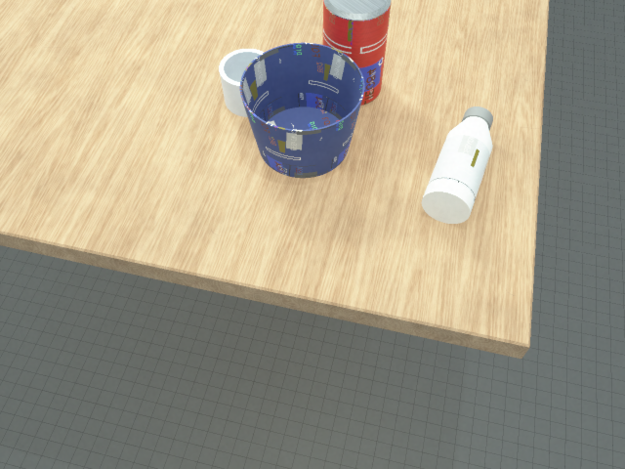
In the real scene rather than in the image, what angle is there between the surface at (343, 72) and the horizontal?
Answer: roughly 82 deg
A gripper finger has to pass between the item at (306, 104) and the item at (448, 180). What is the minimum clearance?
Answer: roughly 8.8 centimeters
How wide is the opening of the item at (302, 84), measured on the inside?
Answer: roughly 11.6 centimeters
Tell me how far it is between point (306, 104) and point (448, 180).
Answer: roughly 19.3 centimeters
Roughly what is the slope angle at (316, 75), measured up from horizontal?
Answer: roughly 82 deg
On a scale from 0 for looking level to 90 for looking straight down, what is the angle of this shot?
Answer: roughly 57 deg
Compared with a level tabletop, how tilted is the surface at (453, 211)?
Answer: roughly 90 deg
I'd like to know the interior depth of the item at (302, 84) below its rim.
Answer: roughly 7.8 centimeters
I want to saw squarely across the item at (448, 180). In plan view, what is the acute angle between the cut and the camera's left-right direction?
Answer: roughly 23 deg
